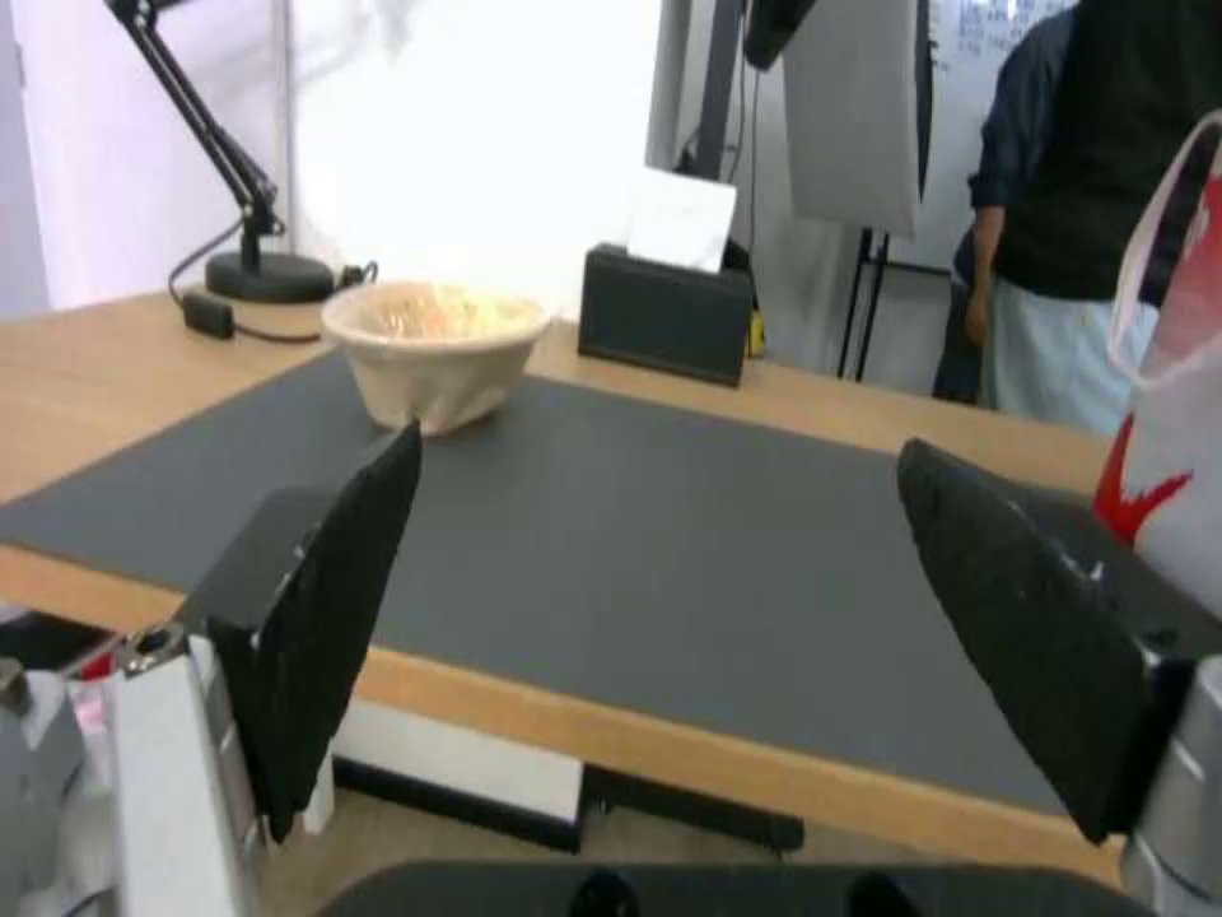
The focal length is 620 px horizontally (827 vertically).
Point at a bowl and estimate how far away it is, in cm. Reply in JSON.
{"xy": [434, 347], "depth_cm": 42.1}
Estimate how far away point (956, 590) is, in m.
0.108
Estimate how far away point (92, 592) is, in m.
0.311
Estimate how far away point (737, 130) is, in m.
2.724
